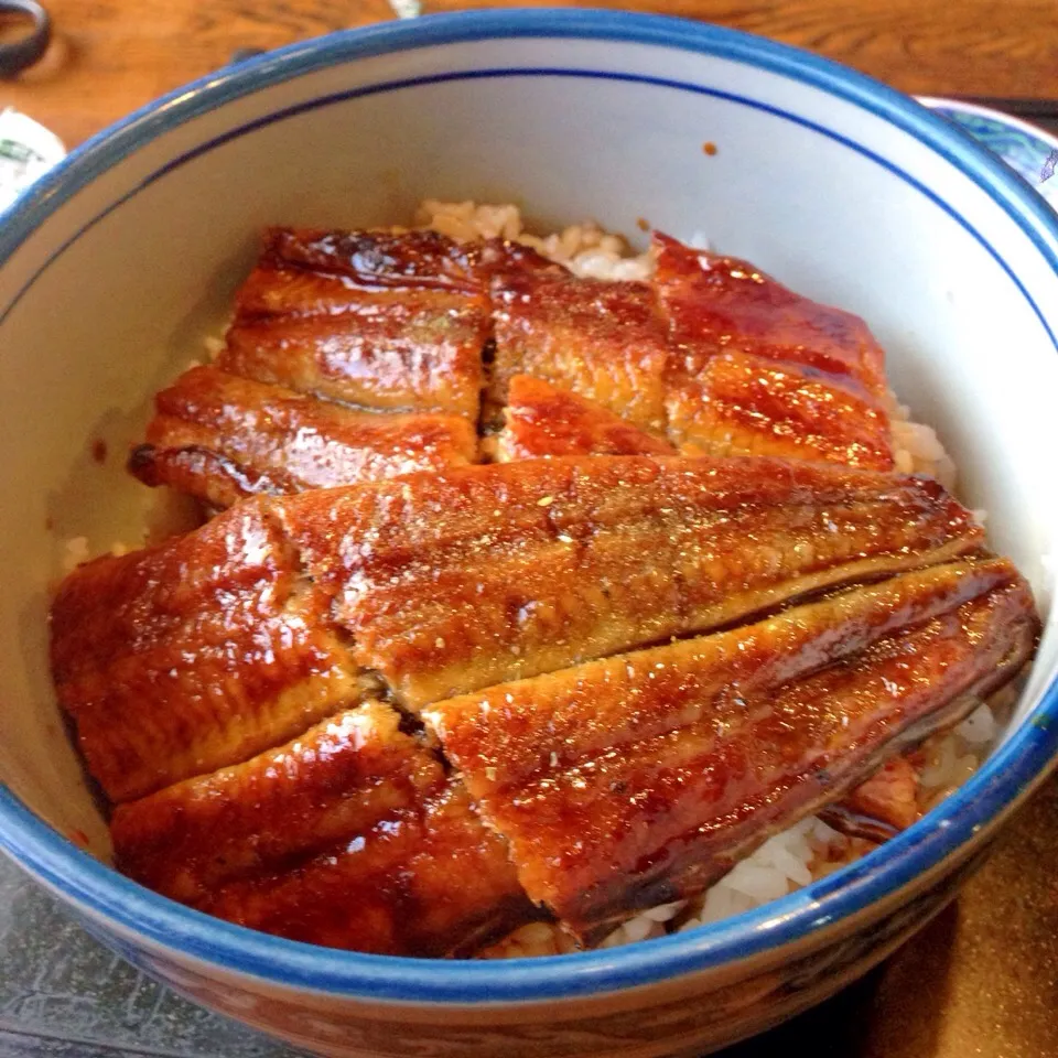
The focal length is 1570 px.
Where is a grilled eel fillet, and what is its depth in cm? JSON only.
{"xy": [475, 628], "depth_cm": 21.1}
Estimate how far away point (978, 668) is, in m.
0.218
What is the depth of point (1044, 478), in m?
0.239
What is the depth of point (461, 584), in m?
0.214
